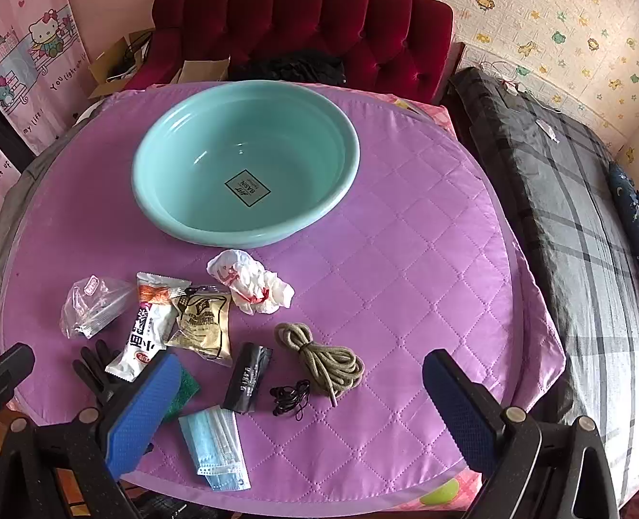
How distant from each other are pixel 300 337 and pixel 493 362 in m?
0.25

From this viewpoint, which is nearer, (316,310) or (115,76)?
(316,310)

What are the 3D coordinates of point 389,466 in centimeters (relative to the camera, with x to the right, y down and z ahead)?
(8.1, 22.6, 26.0)

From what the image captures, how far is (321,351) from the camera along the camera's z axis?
28.7 centimetres

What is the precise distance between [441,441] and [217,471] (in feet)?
0.80

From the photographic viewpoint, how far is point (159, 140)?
0.32m

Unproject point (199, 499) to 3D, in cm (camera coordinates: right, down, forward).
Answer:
(-12.9, 26.6, 22.5)

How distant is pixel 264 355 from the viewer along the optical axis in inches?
11.38

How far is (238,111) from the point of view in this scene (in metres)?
0.39

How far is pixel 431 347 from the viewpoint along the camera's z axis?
0.32 metres

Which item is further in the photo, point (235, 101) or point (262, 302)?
point (235, 101)

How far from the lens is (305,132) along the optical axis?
390 millimetres

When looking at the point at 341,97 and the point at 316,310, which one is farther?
the point at 341,97

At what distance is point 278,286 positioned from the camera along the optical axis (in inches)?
12.05

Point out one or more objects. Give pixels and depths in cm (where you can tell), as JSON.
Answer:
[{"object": "black roll", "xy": [248, 382], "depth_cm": 27.4}, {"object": "empty teal basin", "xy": [194, 226]}, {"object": "coiled tan rope", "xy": [324, 359]}, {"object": "clear zip bag", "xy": [89, 306]}, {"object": "thin black cord", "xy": [290, 397]}, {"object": "blue face mask", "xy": [215, 447], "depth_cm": 22.6}]

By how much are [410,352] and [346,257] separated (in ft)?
0.45

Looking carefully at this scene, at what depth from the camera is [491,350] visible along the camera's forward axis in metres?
0.32
